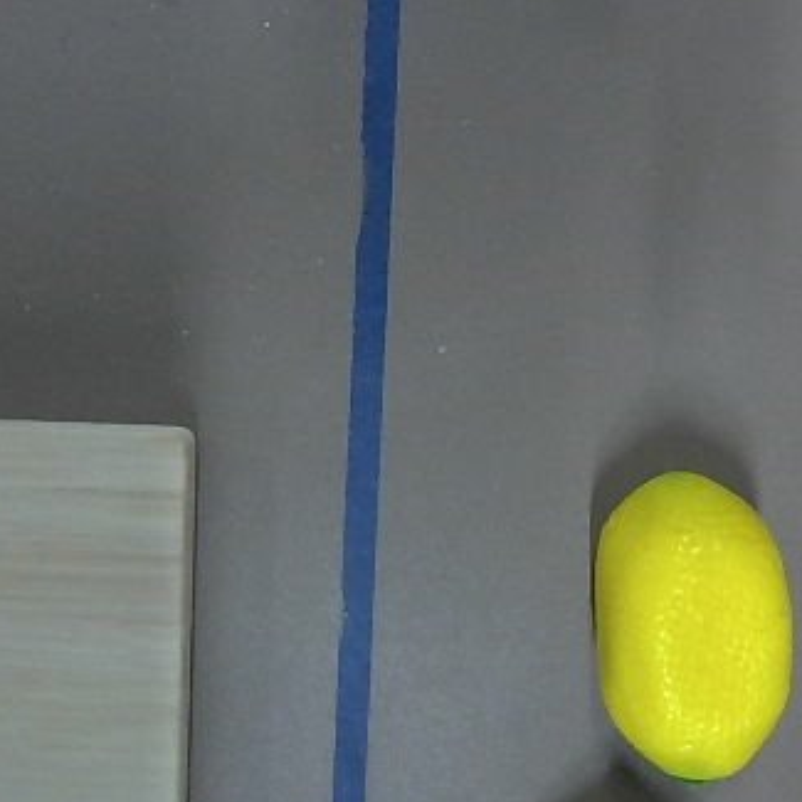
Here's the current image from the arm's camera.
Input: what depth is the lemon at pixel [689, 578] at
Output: 30.9 cm
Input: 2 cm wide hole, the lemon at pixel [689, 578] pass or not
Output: no
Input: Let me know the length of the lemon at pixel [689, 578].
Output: 8.3 cm
